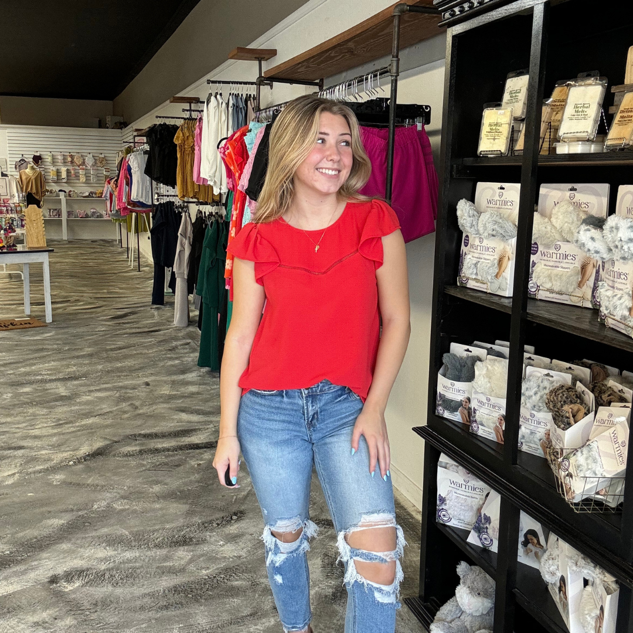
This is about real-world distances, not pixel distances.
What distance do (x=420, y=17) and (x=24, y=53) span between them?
43.3ft

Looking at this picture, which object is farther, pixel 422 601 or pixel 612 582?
pixel 422 601

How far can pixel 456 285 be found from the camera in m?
2.07

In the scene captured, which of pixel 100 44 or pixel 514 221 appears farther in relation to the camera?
pixel 100 44

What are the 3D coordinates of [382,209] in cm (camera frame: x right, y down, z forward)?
(18, -29, 177)

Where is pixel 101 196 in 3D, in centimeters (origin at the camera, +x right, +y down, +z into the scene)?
(-517, -288, 1587)

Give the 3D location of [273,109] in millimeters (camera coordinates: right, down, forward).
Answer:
(-240, -1151, 3672)

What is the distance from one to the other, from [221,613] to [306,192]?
1482 mm

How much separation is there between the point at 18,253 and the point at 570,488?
6478 mm

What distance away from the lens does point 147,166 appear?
22.8 feet

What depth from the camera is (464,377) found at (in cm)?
205

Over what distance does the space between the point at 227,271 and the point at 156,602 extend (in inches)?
73.1

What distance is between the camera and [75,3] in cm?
974

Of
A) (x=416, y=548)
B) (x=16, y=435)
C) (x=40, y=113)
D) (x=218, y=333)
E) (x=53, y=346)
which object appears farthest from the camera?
(x=40, y=113)

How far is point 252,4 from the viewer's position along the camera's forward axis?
561cm

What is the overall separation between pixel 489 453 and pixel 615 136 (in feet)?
2.95

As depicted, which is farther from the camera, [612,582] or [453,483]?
[453,483]

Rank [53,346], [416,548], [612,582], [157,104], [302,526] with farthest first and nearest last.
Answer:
[157,104] > [53,346] > [416,548] > [302,526] > [612,582]

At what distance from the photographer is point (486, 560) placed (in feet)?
6.37

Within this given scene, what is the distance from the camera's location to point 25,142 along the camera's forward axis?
15516 mm

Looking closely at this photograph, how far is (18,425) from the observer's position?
160 inches

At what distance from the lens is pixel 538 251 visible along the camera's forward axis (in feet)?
5.91

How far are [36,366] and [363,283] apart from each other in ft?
14.6
